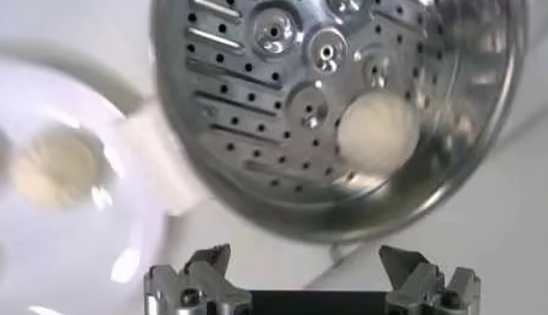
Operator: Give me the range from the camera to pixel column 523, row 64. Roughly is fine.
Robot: 32 cm
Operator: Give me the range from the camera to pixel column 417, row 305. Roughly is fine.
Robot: 15 cm
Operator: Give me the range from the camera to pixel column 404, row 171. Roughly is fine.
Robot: 37 cm
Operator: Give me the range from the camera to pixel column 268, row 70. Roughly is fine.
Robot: 34 cm
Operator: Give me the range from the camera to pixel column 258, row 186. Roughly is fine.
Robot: 35 cm
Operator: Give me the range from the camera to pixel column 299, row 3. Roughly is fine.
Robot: 34 cm
